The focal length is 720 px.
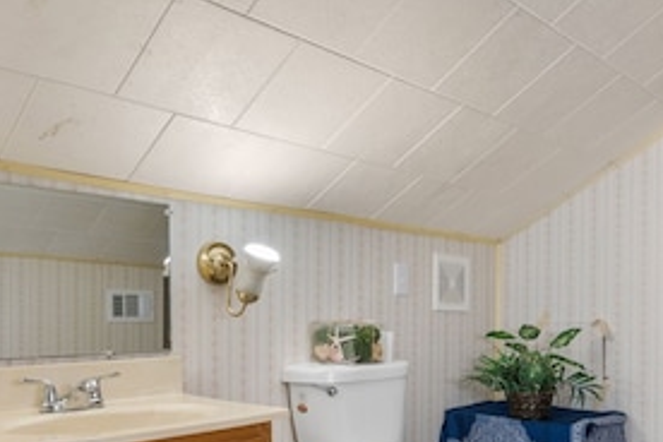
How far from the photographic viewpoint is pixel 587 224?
3.28m

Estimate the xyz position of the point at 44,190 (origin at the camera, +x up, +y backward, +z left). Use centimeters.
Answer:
(7, -200, 77)

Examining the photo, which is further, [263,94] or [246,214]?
[246,214]

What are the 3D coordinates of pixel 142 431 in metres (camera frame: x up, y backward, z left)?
(-0.44, -1.46, 0.39)

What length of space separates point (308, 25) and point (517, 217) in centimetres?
183

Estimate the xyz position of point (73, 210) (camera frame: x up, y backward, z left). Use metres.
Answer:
(0.02, -2.07, 0.72)

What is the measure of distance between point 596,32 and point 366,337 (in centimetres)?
127

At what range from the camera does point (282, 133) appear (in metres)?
2.19

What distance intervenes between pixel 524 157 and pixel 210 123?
4.46ft

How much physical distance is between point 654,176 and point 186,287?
2058 mm

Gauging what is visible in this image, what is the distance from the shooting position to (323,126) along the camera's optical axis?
222 centimetres

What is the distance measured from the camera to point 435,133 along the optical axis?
8.10 feet

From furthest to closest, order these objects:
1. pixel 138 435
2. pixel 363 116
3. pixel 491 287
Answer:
pixel 491 287 > pixel 363 116 > pixel 138 435

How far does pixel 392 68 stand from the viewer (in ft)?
6.90

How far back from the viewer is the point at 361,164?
2491mm

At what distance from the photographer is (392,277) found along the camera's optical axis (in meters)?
2.96

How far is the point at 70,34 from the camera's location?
1653 millimetres

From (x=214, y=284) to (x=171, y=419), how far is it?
25.0 inches

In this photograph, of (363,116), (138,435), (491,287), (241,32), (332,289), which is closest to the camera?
(138,435)

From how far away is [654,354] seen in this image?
118 inches

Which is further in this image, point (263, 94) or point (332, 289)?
point (332, 289)

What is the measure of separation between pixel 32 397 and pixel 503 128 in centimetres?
177
